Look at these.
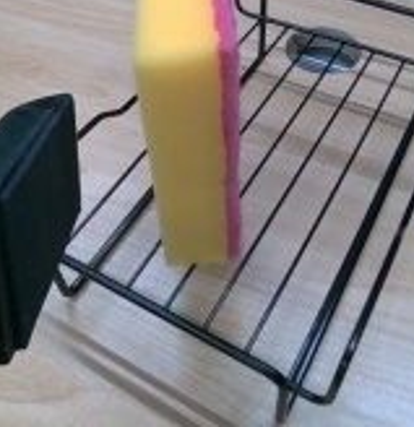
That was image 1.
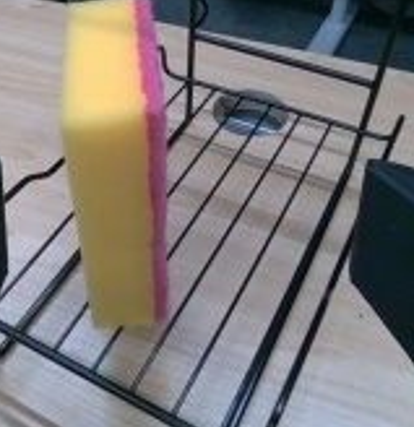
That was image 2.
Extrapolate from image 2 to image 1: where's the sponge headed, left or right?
right
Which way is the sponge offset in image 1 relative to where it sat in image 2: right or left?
right
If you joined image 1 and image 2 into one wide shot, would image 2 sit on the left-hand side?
no
